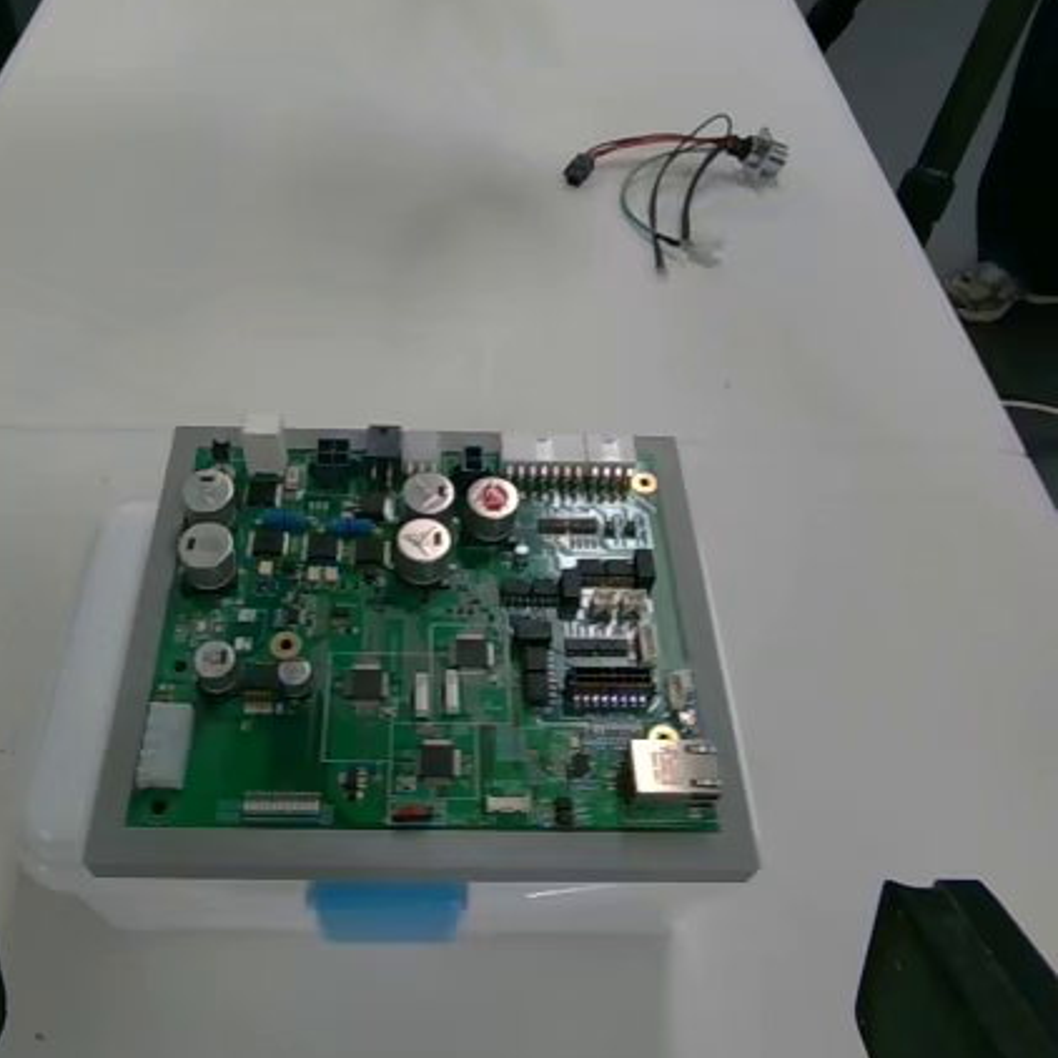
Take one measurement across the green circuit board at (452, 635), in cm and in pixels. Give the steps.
Actual span ≈ 16.9 cm
Edges: (161, 635), (683, 635)
Span in pixels = 683 - 161 = 522 px
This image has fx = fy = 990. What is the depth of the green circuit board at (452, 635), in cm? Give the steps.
Distance = focal length * actual span / span in pixels = 990 * 16.9 / 522 = 32.1 cm
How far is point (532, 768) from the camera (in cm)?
29.5
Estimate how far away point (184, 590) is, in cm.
32.7
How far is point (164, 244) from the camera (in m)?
0.675
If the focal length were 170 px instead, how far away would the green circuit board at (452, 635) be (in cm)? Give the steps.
Distance = focal length * actual span / span in pixels = 170 * 16.9 / 522 = 5.5 cm
